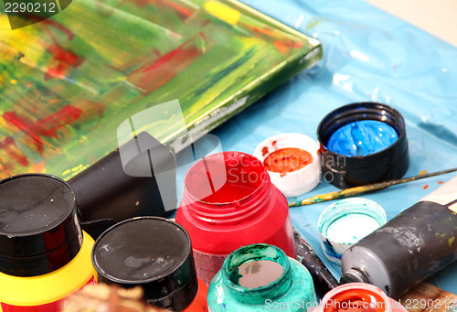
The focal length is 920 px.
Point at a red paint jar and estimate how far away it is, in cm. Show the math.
Position in the image: (231, 209)
Opposite edges: (210, 281), (231, 152)
Size in pixels = sqrt((231 - 210)**2 + (281 - 152)**2) = 131 px
Actual size ~ 7.6 cm
Distance = focal length * actual size / size in pixels = 920 * 7.6 / 131 = 53.4 cm
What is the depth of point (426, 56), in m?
0.733
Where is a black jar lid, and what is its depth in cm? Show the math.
Position in the image: (148, 260)
Opposite edges: (100, 235), (196, 285)
Size in pixels = sqrt((196 - 100)**2 + (285 - 235)**2) = 108 px
Actual size ~ 5.3 cm
Distance = focal length * actual size / size in pixels = 920 * 5.3 / 108 = 45.1 cm
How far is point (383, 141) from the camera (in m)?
0.653
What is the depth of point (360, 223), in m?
0.610
